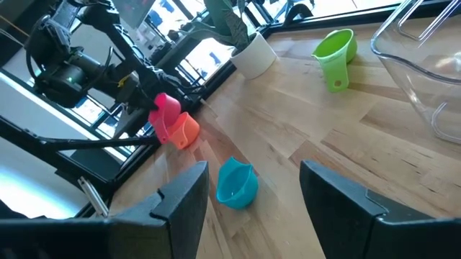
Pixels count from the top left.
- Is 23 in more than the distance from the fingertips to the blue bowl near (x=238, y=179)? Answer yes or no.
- Yes
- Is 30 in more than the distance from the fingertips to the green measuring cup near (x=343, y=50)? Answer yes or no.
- Yes
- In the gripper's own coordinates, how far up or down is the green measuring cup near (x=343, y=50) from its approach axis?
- Up 1.8 in
